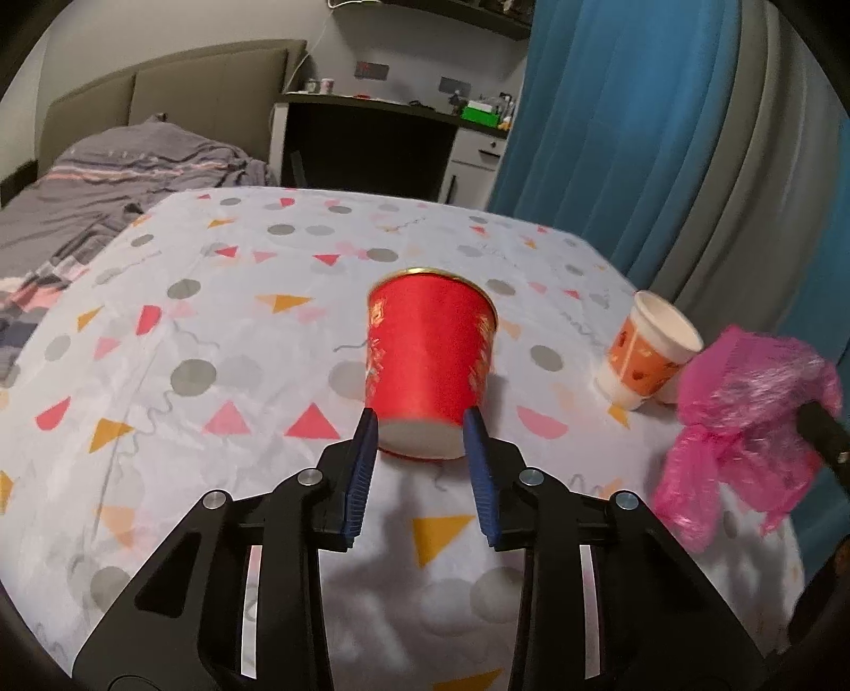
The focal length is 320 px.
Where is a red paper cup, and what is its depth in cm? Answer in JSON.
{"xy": [430, 356], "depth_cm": 13.9}
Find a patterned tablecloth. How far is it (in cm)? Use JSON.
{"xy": [212, 330], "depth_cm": 19.6}
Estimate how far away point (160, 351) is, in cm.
16.9
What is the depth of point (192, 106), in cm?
90.4
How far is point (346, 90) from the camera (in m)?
1.299
